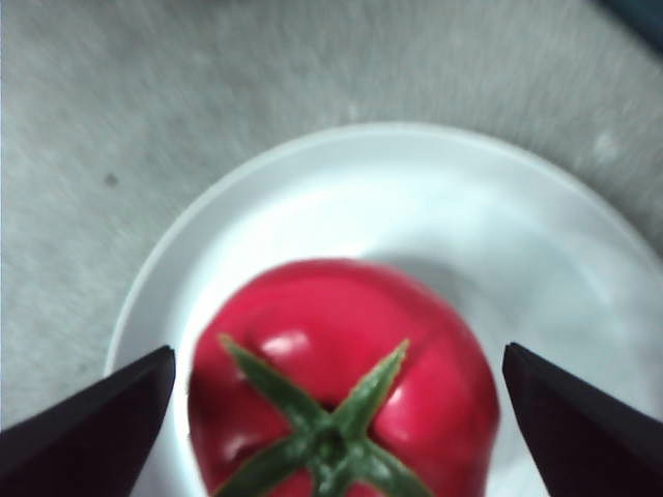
Give the distance from the end effector fingertips to the white round plate at (414, 198). Use cm. Round it. Format: JSON
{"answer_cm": 7}
What's the depth of the glossy red tomato at (342, 362) in this frame in cm? Round it. Format: JSON
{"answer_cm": 10}
